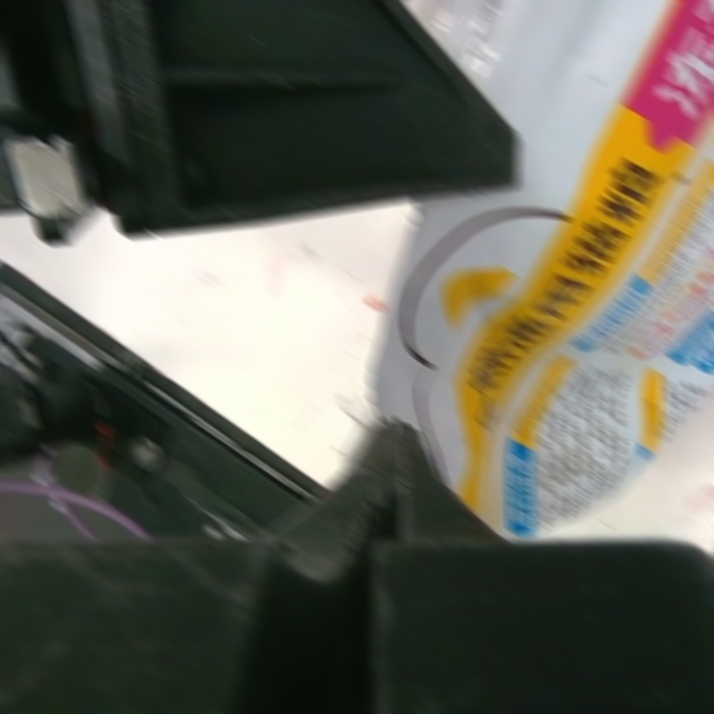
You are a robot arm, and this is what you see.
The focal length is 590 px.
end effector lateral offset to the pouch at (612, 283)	0.066 m right
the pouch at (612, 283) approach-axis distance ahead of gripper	0.055 m
